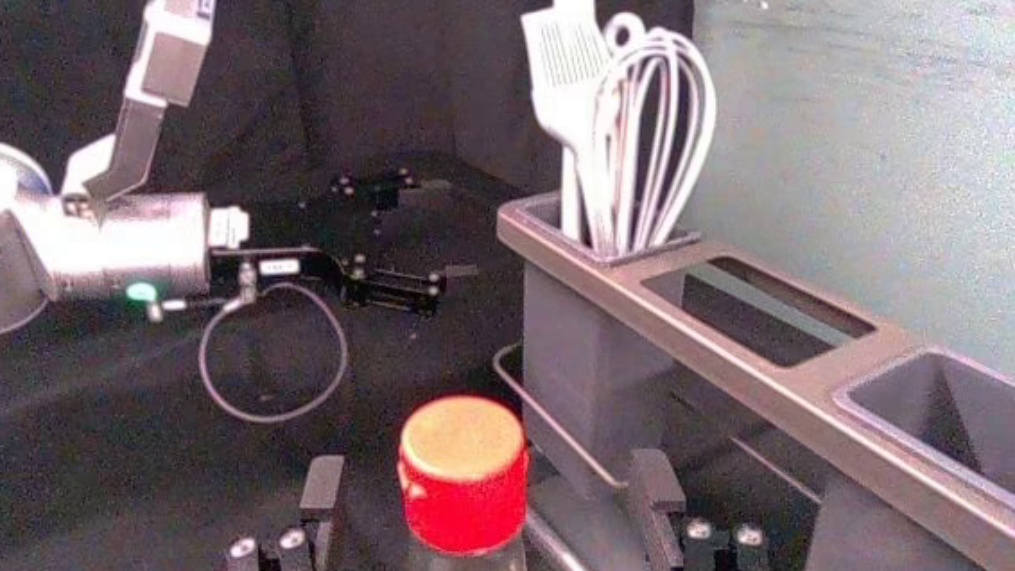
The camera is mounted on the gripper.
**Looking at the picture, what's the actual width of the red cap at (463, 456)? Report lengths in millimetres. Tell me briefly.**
28 millimeters

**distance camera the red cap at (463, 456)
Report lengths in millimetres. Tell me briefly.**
157 millimeters, roughly.

